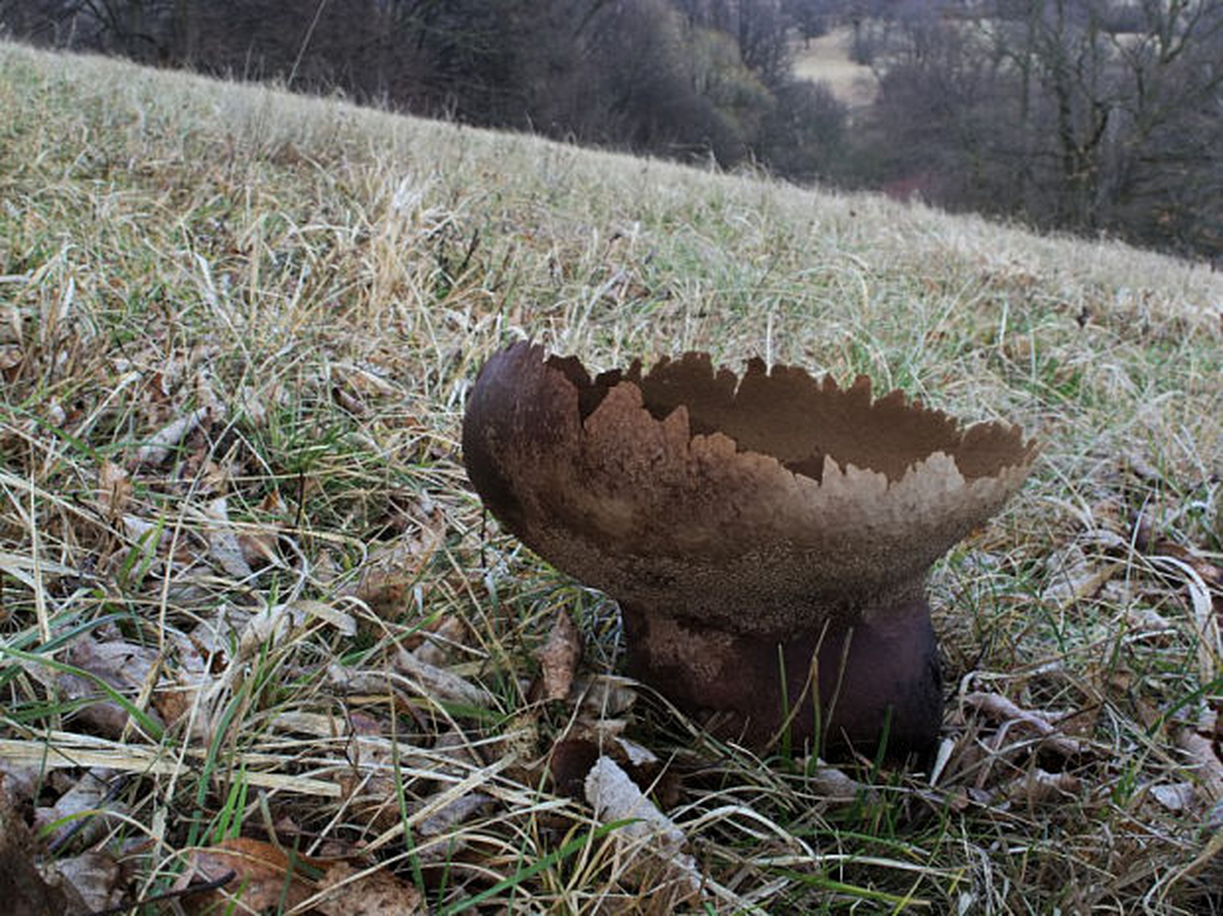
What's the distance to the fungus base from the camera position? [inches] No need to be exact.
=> 11 inches
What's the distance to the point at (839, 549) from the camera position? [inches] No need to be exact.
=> 10 inches
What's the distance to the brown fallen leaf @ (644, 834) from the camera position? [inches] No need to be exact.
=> 10 inches
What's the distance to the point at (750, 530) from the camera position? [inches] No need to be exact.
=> 9 inches
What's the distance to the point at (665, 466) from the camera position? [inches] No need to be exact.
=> 9 inches
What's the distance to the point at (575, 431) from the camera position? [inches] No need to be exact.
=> 10 inches
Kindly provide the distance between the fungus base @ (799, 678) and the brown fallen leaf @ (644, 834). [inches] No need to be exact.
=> 2 inches
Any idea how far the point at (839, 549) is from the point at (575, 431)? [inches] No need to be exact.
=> 2 inches
